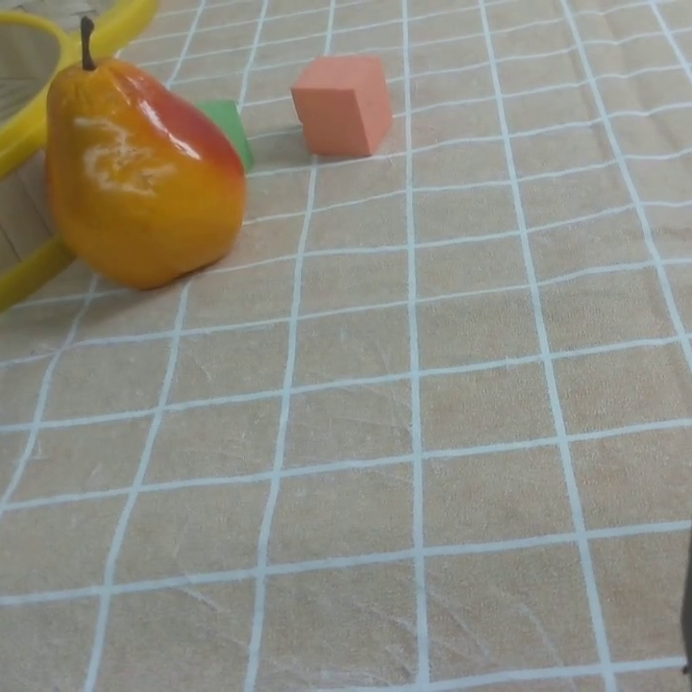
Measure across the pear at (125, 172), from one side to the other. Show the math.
Actual size ≈ 7.8 cm
Opposite edges: (66, 244), (185, 100)
Size in the image = √((185 - 66)² + (244 - 100)²) = 187 px
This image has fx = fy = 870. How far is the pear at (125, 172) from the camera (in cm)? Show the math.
Distance = focal length · actual size / size in the image = 870 · 7.8 / 187 = 36.3 cm
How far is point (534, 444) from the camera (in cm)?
28.7
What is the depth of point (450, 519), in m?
0.271
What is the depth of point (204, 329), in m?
0.362
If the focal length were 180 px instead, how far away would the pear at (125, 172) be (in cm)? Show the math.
Distance = focal length · actual size / size in the image = 180 · 7.8 / 187 = 7.5 cm
